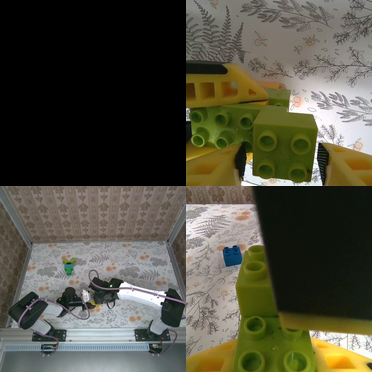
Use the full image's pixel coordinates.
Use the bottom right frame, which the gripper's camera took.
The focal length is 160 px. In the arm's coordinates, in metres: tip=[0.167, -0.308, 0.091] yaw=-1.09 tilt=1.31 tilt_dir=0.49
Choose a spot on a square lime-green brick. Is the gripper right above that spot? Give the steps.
Square lime-green brick: pixel (254, 284)
Where the gripper would land: (273, 346)
Error right in the picture: about -0.004 m
Error up in the picture: about 0.002 m
Picture right, in the arm's axes = (cos(yaw), sin(yaw)) = (cos(-1.09), sin(-1.09)) = (0.462, -0.887)
Picture up, in the arm's axes = (-sin(yaw), cos(yaw)) = (0.887, 0.462)
Move = error right * picture right + error up * picture up = -0.004 * (0.462, -0.887) + 0.002 * (0.887, 0.462) = (0.000, 0.004) m
Target = tip + move = (0.167, -0.308) + (0.000, 0.004) = (0.167, -0.304) m
Length of the move = sqrt(0.000^2 + 0.004^2) = 0.004 m
Lined up (within 0.02 m)? 0.004 < 0.02, so yes
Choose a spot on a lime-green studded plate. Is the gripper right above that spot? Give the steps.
Lime-green studded plate: pixel (273, 353)
Where the gripper would land: (273, 346)
Error right in the picture: about 0.002 m
Error up in the picture: about -0.018 m
Picture right, in the arm's axes = (cos(yaw), sin(yaw)) = (cos(-1.09), sin(-1.09)) = (0.462, -0.887)
Picture up, in the arm's axes = (-sin(yaw), cos(yaw)) = (0.887, 0.462)
Move = error right * picture right + error up * picture up = 0.002 * (0.462, -0.887) + (-0.018) * (0.887, 0.462) = (-0.015, -0.010) m
Target = tip + move = (0.167, -0.308) + (-0.015, -0.010) = (0.152, -0.318) m
Length of the move = sqrt((-0.015)^2 + (-0.010)^2) = 0.018 m
Lined up (within 0.02 m)? 0.018 < 0.02, so yes
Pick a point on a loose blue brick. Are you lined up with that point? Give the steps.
Loose blue brick: pixel (232, 255)
Where the gripper would land: (273, 346)
Error right in the picture: about -0.073 m
Error up in the picture: about 0.205 m
Picture right, in the arm's axes = (cos(yaw), sin(yaw)) = (cos(-1.09), sin(-1.09)) = (0.462, -0.887)
Picture up, in the arm's axes = (-sin(yaw), cos(yaw)) = (0.887, 0.462)
Move = error right * picture right + error up * picture up = -0.073 * (0.462, -0.887) + 0.205 * (0.887, 0.462) = (0.148, 0.159) m
Target = tip + move = (0.167, -0.308) + (0.148, 0.159) = (0.315, -0.149) m
Length of the move = sqrt(0.148^2 + 0.159^2) = 0.217 m
Lined up (within 0.02 m)? 0.217 >= 0.02, so no
